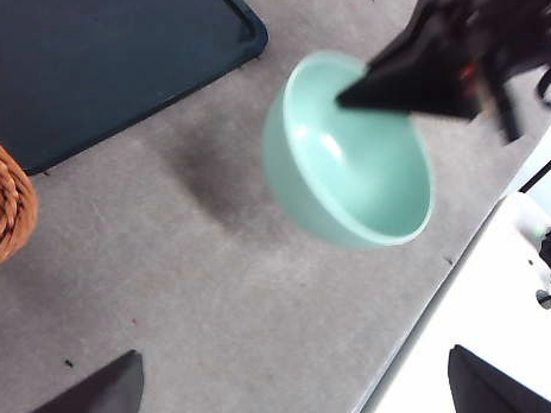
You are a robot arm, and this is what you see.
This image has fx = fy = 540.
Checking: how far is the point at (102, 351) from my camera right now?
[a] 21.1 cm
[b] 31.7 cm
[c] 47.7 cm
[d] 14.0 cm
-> b
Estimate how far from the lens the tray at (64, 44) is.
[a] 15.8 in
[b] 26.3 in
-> a
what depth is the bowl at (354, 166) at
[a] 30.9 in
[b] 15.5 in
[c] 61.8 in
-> b
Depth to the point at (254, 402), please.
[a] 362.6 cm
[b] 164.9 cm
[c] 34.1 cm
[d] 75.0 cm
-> c
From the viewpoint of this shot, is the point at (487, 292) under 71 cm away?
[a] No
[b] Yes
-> b
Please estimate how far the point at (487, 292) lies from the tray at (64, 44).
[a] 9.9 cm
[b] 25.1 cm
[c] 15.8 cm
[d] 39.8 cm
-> d
